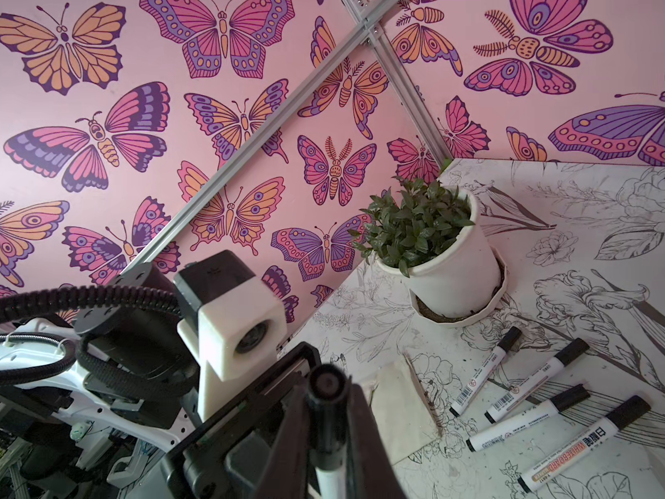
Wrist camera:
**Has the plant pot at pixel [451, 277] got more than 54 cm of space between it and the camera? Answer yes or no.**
No.

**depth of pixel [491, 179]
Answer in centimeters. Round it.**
61

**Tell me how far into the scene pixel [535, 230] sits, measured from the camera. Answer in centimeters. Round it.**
47

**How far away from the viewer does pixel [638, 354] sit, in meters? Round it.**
0.30

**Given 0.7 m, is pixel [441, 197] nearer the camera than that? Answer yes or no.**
Yes.

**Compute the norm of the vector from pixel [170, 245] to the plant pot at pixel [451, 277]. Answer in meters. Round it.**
0.61

